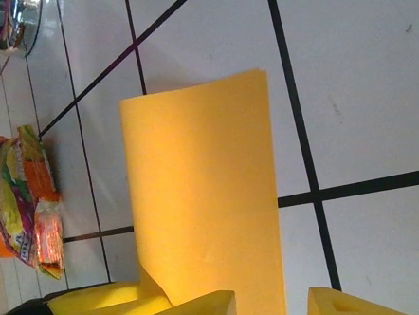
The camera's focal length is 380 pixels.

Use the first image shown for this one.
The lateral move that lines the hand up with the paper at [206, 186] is 2.8 centimetres left.
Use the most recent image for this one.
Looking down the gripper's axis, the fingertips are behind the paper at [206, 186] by 8.2 centimetres.
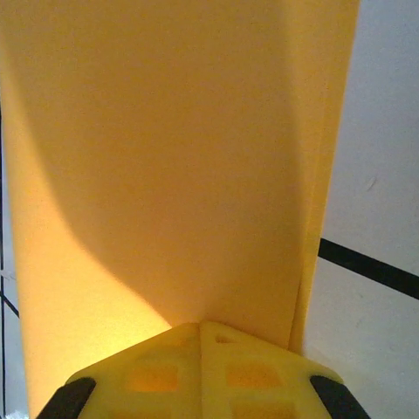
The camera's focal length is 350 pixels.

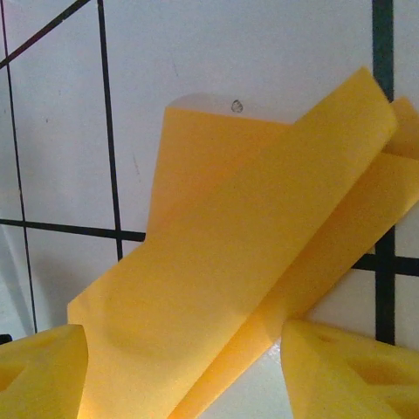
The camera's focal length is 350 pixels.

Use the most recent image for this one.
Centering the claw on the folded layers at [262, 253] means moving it 2.0 centimetres right and 2.4 centimetres up.
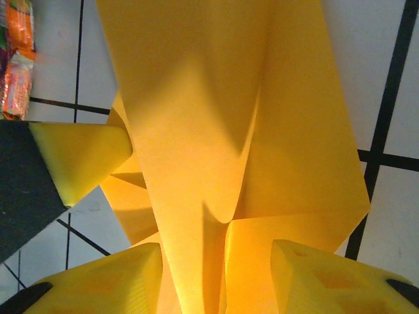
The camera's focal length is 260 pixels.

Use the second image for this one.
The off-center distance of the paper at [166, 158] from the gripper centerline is 0.9 centimetres left.
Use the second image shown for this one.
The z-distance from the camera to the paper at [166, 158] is 9.2 centimetres.
